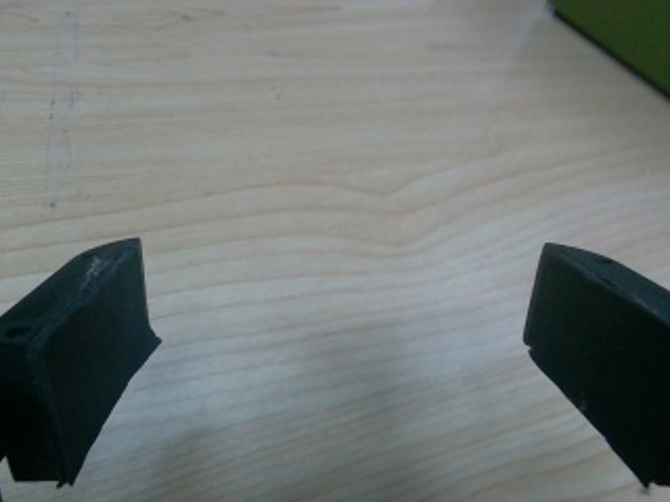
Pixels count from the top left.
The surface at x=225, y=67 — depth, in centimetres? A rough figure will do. ~22 cm
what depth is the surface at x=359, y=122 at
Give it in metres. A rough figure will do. ~0.20 m
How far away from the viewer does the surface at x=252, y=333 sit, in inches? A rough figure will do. ~5 in
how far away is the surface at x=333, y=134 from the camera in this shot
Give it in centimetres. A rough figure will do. ~20 cm
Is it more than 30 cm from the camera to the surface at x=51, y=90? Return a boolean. false
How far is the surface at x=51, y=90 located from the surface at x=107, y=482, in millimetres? ~172 mm
